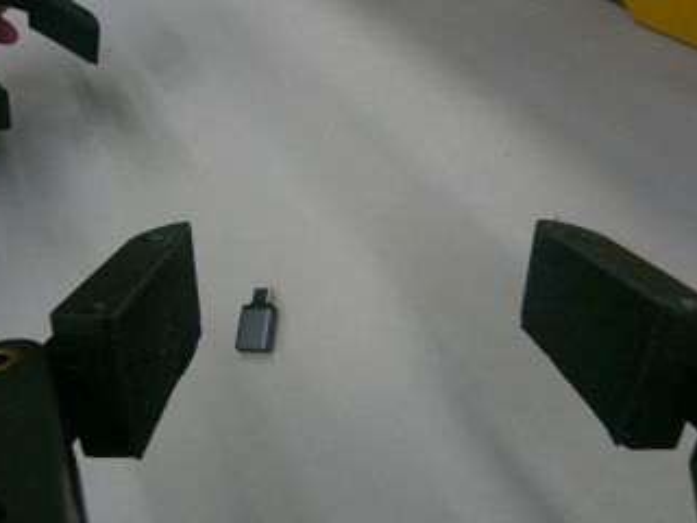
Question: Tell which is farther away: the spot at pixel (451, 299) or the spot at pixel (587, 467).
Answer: spot at pixel (451, 299)

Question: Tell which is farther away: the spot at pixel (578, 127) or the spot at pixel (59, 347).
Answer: spot at pixel (578, 127)

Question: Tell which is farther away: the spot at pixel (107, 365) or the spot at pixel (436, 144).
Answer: spot at pixel (436, 144)

